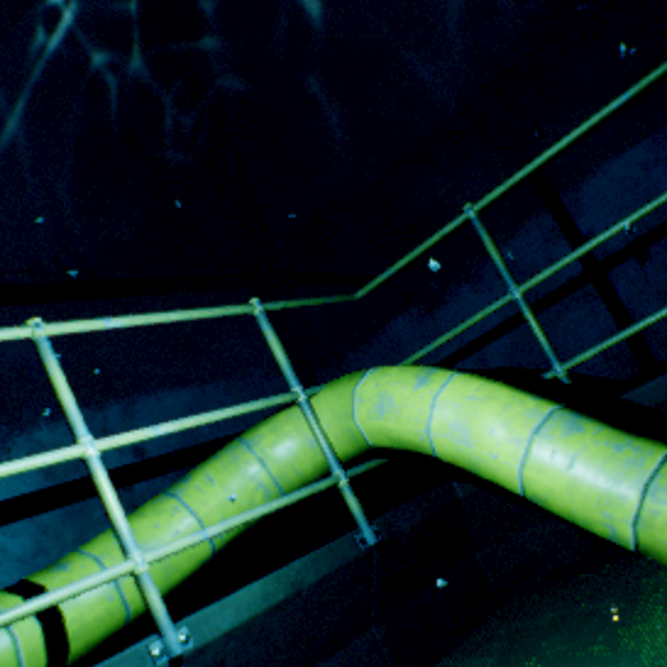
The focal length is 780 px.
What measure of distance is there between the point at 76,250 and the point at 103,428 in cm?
120

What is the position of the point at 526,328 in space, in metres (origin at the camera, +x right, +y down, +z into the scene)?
(1.38, -0.02, 5.56)

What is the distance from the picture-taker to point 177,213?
5.79 metres

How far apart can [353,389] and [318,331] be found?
287 centimetres

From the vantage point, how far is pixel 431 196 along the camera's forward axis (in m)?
5.84

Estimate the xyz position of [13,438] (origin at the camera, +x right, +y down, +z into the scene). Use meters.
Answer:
(-1.73, 0.58, 4.24)

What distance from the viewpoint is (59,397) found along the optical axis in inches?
114

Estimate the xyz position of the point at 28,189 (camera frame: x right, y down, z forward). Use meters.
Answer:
(-1.85, -0.86, 4.84)

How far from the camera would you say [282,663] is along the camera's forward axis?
3196 millimetres

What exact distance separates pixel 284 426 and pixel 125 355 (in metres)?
1.59

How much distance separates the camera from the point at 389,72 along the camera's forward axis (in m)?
5.66

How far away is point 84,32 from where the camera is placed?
4966 mm

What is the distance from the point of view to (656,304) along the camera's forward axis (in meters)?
5.02

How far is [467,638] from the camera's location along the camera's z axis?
13.2ft

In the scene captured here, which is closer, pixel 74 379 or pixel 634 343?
pixel 74 379

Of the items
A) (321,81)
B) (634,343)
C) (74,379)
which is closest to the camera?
(74,379)

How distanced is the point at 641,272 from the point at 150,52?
3.57m

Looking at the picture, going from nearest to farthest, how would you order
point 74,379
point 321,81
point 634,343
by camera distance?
point 74,379 → point 634,343 → point 321,81

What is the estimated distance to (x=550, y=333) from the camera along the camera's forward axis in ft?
17.9

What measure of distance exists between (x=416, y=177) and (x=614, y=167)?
4.70ft

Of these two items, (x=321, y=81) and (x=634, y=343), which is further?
(x=321, y=81)

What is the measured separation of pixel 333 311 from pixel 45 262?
96.0 inches
